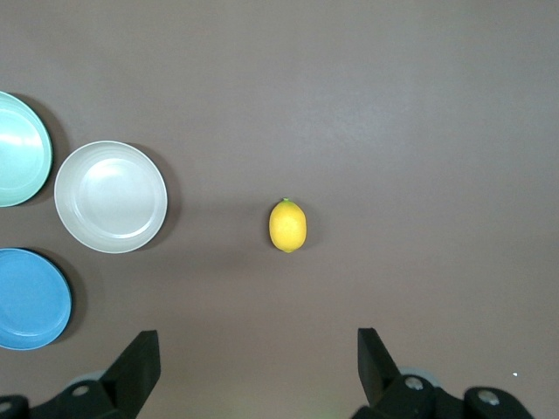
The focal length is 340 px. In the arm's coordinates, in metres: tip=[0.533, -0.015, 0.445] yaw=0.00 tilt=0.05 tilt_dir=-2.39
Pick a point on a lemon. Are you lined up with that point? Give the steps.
Lemon: pixel (287, 225)
Going straight down, the gripper lands at: (280, 211)
Error right in the picture ≈ 0.012 m
Error up in the picture ≈ -0.021 m
Picture right, in the arm's axes = (cos(yaw), sin(yaw)) = (cos(0.00), sin(0.00)) = (1.000, 0.000)
Picture up, in the arm's axes = (-sin(yaw), cos(yaw)) = (0.000, 1.000)
Move = error right × picture right + error up × picture up = 0.012 × (1.000, 0.000) + (-0.021) × (0.000, 1.000) = (0.012, -0.021) m
Target = tip + move = (0.533, -0.015) + (0.012, -0.021) = (0.545, -0.036) m
Distance to move = √(0.012² + (-0.021)²) = 0.024 m
Lined up (within 0.02 m)? 0.024 ≥ 0.02, so no
